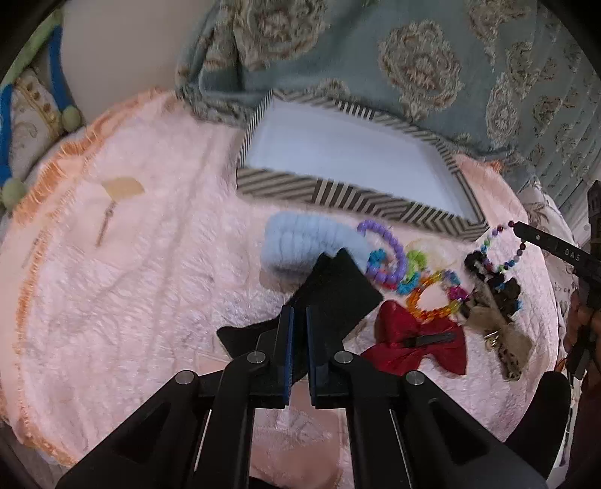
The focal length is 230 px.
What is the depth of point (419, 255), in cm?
22.3
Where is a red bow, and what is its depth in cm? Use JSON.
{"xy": [395, 323], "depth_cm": 15.6}
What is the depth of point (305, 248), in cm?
15.7
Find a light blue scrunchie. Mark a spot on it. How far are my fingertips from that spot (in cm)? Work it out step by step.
Where the fingertips would meet: pixel (300, 312), depth ≈ 13.1 cm
Light blue scrunchie: pixel (295, 238), depth ≈ 15.7 cm
Forward = object depth - fingertip depth = 15.7 - 13.1 = 2.6 cm
Right of the fingertips ≈ -0.3 cm
Down from the fingertips ≈ -4.4 cm
Distance = sqrt(forward^2 + right^2 + down^2) = sqrt(2.6^2 + (-0.3)^2 + (-4.4)^2) = 5.1 cm
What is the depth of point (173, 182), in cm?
22.4
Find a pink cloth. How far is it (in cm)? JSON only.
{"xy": [186, 269], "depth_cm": 15.5}
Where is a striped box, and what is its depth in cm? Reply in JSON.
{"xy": [257, 182], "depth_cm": 21.2}
